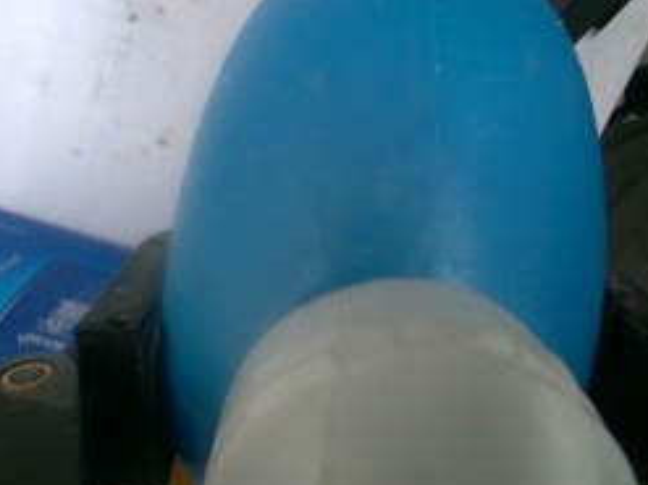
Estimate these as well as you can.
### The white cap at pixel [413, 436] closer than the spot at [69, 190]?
yes

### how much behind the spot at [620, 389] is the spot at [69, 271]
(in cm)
25.3

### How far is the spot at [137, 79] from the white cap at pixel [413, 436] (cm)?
34.6

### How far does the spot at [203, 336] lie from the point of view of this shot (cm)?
7.2

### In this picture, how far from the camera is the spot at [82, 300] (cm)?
30.8

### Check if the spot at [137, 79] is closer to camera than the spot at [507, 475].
no

